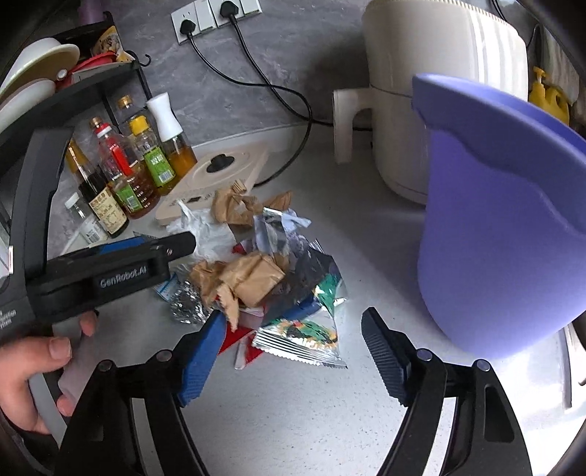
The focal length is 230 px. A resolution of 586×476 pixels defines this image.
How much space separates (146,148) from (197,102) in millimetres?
146

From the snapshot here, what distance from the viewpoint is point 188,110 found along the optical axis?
0.387m

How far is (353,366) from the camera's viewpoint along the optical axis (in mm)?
150

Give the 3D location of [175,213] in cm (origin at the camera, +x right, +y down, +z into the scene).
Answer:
(-17.8, -5.7, 30.5)

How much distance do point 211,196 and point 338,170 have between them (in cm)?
19.9

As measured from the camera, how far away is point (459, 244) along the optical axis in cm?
9.4

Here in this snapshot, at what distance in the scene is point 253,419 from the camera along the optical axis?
0.441 ft

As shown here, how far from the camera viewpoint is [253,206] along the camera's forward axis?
9.54 inches

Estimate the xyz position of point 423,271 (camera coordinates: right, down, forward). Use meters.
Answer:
(0.104, 0.016, 0.158)

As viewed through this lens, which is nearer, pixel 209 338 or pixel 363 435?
pixel 209 338

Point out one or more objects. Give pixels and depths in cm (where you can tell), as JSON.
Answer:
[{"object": "shiny snack wrapper", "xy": [300, 337], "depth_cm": 12.8}, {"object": "purple bin", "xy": [505, 227]}]

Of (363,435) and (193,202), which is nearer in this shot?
(363,435)

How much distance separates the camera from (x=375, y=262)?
0.687ft

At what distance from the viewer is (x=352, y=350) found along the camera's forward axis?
159mm

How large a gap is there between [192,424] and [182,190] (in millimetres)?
355

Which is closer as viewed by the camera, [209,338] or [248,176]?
[209,338]

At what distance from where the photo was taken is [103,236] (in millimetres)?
367

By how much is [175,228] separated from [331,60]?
377mm
